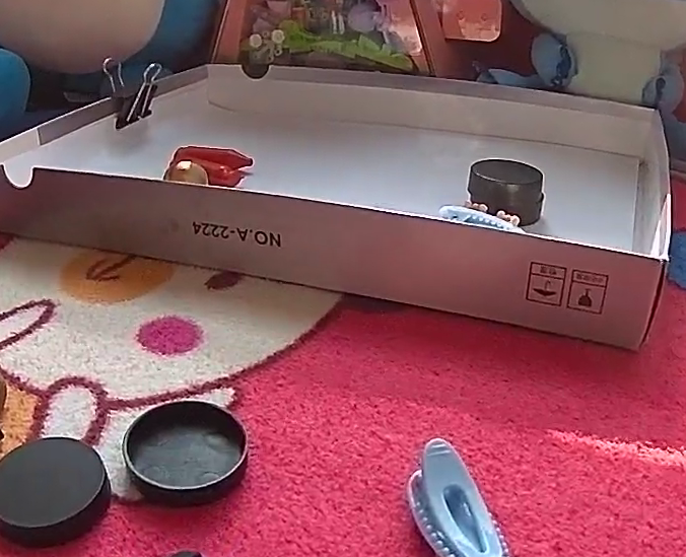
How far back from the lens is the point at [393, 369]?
23.6 centimeters.

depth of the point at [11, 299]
27.7 centimeters.

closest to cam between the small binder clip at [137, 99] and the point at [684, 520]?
The point at [684, 520].

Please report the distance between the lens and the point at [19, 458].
18.5 centimeters.

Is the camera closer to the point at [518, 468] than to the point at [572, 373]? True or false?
True.

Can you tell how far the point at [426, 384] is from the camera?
22.8 centimeters.

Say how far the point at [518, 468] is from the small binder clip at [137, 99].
33.0 centimeters.

